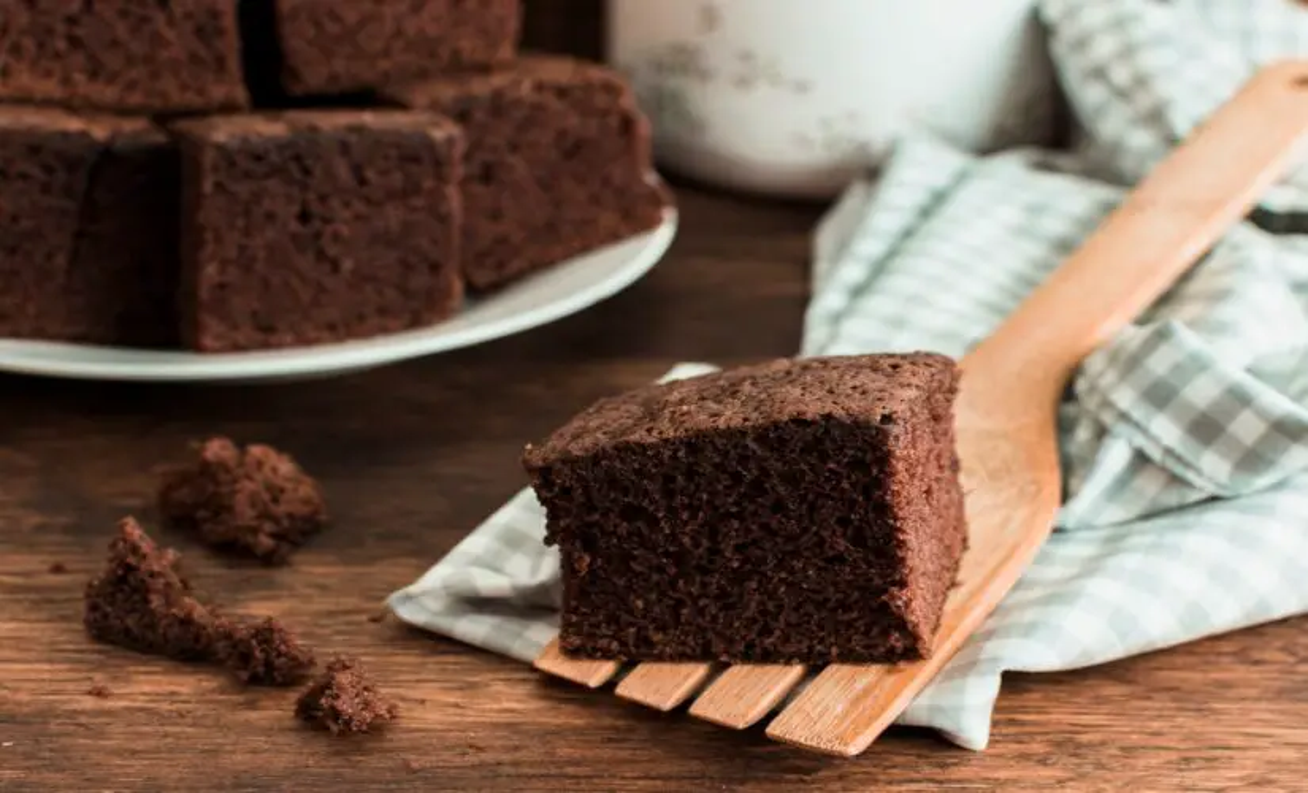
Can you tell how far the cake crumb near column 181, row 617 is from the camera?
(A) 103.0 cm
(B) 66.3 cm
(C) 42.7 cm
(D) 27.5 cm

(C)

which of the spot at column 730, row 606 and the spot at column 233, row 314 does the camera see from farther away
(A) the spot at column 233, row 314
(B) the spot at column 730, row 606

(A)

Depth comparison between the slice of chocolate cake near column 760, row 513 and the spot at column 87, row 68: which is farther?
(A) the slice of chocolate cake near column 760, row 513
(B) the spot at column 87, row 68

(B)

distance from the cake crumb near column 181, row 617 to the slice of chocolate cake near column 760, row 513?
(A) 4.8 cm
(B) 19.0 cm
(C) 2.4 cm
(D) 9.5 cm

(D)

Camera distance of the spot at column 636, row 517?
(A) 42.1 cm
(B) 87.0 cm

(A)

